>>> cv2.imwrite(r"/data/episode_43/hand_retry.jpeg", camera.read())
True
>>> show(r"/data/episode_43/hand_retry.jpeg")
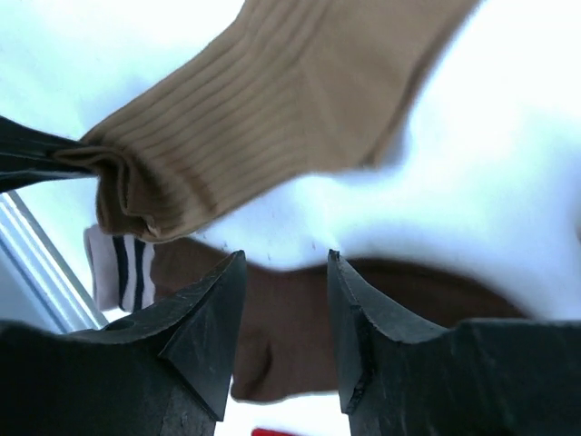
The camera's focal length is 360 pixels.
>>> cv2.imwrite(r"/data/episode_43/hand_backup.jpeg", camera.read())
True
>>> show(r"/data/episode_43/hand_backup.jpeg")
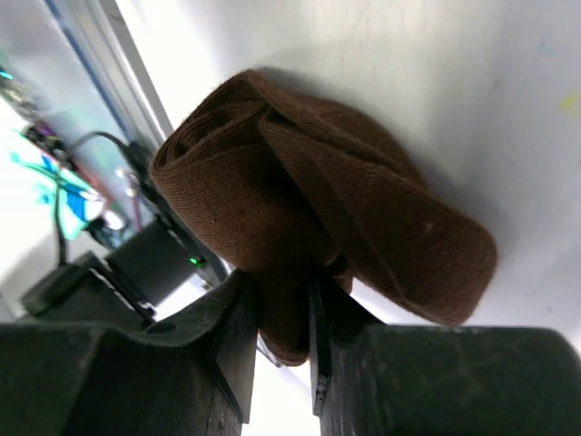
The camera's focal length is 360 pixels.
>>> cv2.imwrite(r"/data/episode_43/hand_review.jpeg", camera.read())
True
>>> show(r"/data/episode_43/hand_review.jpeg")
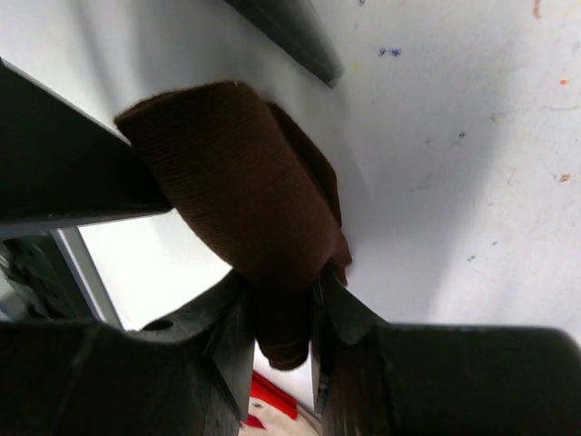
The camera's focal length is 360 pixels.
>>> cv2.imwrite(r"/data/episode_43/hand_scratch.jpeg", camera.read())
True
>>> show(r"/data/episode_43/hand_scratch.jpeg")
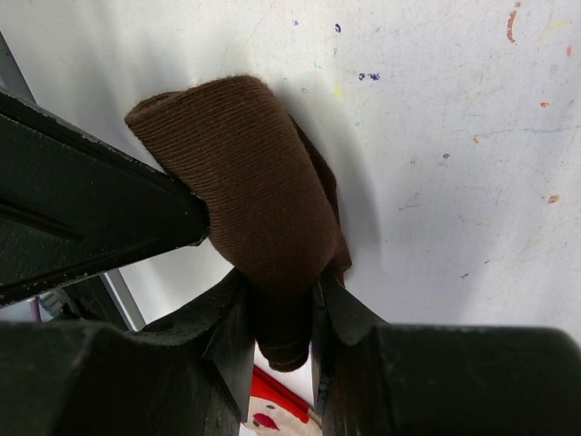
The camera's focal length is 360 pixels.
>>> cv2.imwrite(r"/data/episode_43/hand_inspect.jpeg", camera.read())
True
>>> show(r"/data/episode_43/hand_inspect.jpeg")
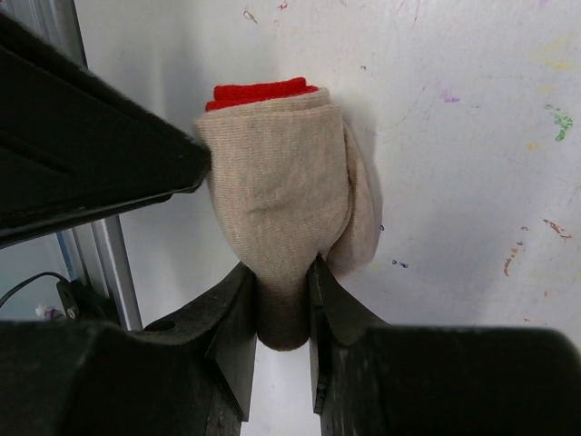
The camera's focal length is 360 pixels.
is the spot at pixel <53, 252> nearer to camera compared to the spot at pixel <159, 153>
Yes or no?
no
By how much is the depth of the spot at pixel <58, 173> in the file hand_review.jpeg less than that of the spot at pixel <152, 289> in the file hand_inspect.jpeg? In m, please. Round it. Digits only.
0.16
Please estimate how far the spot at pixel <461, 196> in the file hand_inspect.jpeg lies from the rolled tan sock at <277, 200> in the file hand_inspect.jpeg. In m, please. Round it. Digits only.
0.06
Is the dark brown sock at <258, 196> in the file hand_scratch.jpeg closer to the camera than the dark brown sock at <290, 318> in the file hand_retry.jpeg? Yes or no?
yes
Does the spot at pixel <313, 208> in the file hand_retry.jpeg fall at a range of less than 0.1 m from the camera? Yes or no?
no
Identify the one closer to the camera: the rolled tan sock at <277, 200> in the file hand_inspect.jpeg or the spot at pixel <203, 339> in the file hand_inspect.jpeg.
spot at pixel <203, 339> in the file hand_inspect.jpeg
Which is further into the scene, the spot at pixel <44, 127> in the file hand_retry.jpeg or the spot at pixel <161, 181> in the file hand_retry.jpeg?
spot at pixel <44, 127> in the file hand_retry.jpeg
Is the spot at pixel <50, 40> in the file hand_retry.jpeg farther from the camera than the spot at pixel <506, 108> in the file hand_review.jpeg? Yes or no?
yes
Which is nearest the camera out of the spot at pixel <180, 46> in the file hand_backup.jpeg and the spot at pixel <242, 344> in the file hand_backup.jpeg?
spot at pixel <242, 344> in the file hand_backup.jpeg
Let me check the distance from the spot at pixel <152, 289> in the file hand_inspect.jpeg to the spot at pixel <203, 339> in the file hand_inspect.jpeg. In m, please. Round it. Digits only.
0.20
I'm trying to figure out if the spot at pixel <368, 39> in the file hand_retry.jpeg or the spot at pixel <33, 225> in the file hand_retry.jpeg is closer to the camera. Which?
spot at pixel <368, 39> in the file hand_retry.jpeg
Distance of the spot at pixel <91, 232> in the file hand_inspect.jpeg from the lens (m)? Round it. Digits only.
0.25
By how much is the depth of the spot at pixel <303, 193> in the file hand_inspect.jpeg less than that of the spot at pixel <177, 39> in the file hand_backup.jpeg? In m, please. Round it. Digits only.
0.02
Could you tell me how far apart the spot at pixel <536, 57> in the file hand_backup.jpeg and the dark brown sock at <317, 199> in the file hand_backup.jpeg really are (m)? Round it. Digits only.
0.06
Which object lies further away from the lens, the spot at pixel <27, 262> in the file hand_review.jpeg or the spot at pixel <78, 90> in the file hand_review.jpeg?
spot at pixel <27, 262> in the file hand_review.jpeg
